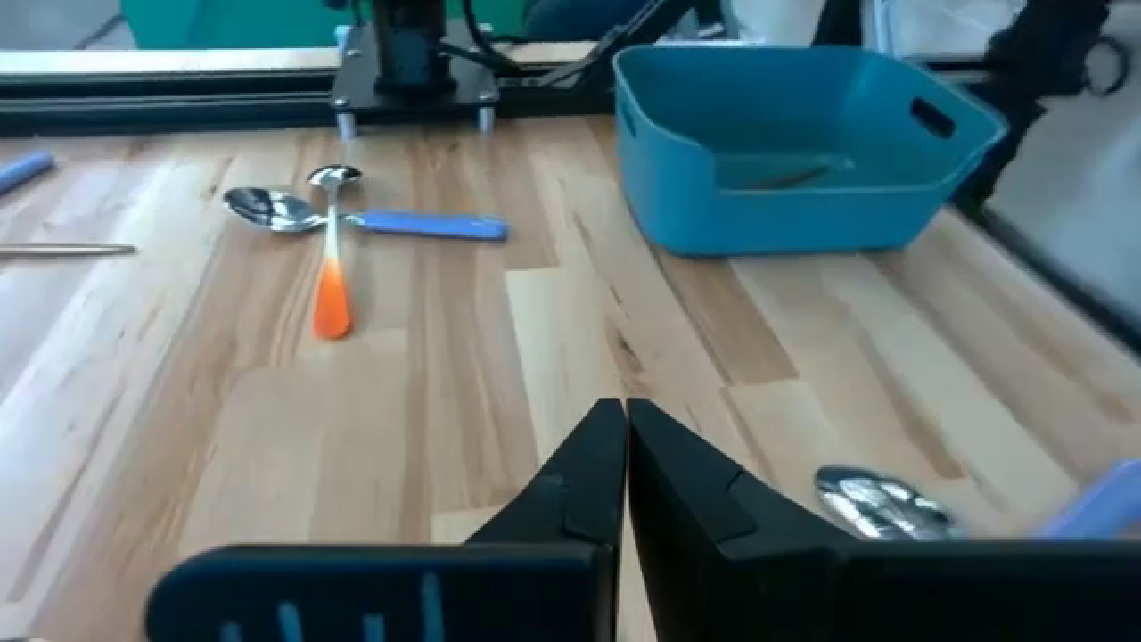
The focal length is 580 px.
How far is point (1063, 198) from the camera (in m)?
2.278
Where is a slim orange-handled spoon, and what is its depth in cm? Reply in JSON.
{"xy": [330, 177], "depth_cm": 37.0}
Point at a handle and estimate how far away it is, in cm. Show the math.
Position in the image: (485, 229)
Edge pixels: (346, 218), (506, 230)
Size in pixels = √((506 - 346)² + (230 - 218)²) = 160 px
Physical size ≈ 9.9 cm
Depth = focal length · physical size / size in pixels = 580 · 9.9 / 160 = 35.9 cm
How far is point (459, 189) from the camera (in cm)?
39.2
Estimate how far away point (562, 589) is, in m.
0.035
